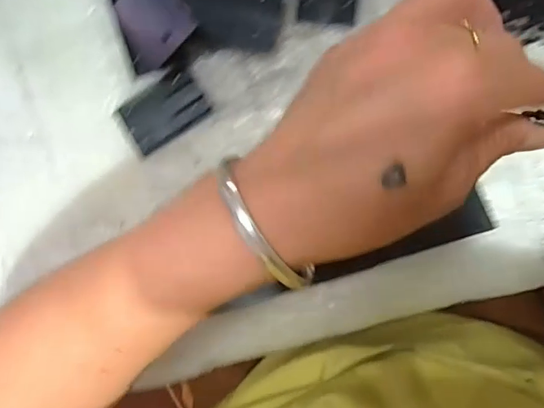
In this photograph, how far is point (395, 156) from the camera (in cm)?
13.8

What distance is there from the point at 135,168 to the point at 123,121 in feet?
0.099

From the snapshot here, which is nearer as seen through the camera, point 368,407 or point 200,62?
point 368,407

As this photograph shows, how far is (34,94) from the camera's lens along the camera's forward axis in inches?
11.11

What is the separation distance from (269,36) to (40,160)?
0.164 m

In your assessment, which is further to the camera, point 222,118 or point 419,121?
point 222,118

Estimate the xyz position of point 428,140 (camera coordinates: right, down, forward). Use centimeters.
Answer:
(4.6, -1.9, 13.6)

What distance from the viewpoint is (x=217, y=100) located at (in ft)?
0.889

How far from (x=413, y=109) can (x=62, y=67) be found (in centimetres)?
23.2

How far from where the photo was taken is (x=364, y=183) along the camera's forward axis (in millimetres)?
141

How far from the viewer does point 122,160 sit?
0.276m

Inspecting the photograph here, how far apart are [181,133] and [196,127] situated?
1.0cm

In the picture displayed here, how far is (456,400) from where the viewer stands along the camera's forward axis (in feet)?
0.736

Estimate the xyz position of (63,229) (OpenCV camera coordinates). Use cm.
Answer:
(-13.4, 1.6, 28.3)

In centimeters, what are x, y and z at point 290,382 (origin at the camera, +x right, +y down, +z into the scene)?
(1.3, 12.7, 32.0)

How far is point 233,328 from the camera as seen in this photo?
0.272 m

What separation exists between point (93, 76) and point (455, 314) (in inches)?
12.78

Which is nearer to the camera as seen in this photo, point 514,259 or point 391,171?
point 391,171

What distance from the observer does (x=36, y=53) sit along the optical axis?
0.280 meters

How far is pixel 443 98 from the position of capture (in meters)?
0.133

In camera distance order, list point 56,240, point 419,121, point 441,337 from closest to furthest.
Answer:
point 419,121
point 56,240
point 441,337

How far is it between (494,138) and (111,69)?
0.717 ft

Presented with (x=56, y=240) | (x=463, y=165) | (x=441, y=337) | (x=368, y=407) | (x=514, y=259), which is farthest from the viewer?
(x=441, y=337)
